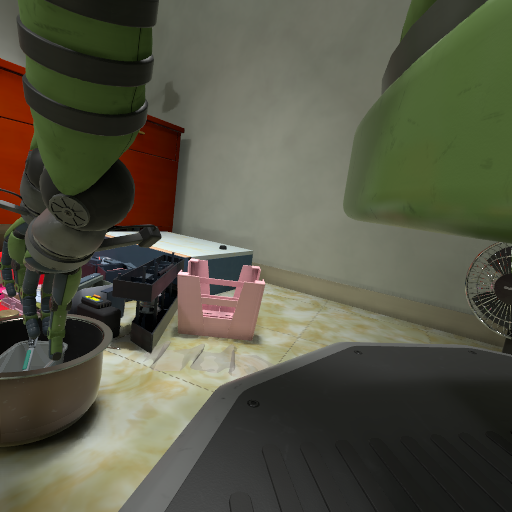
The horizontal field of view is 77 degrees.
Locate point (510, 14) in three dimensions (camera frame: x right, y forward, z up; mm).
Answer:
(72, 90, 68)

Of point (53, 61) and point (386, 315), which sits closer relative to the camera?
point (53, 61)

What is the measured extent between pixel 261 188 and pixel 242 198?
0.126 meters

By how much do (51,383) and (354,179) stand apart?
48.8cm

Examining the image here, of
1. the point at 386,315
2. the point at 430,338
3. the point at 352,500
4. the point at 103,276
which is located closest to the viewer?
the point at 352,500

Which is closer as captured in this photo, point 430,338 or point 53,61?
point 53,61

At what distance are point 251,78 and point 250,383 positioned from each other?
5.623 ft

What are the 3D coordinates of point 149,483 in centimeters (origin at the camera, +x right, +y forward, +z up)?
(-5.0, 14.9, -10.6)

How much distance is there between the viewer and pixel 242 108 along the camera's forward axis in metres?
1.670

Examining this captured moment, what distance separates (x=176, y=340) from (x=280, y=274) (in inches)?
32.45

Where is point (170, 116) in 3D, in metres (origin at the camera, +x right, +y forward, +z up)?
(-0.520, 1.941, 0.848)

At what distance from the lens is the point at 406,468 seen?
0.174 metres

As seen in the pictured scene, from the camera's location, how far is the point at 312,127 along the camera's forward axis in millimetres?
1478

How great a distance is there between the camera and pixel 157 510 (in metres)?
0.134

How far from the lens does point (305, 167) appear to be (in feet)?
4.951

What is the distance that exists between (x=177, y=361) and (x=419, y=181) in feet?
2.427

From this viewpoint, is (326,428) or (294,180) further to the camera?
(294,180)

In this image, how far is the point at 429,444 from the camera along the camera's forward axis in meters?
0.195

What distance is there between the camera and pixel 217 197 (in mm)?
1795

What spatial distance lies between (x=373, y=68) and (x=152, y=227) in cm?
134.7

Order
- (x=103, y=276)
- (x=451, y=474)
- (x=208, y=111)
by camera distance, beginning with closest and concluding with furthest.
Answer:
(x=451, y=474) < (x=103, y=276) < (x=208, y=111)

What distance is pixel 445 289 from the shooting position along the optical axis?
1241mm

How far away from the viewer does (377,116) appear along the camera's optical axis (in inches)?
7.13
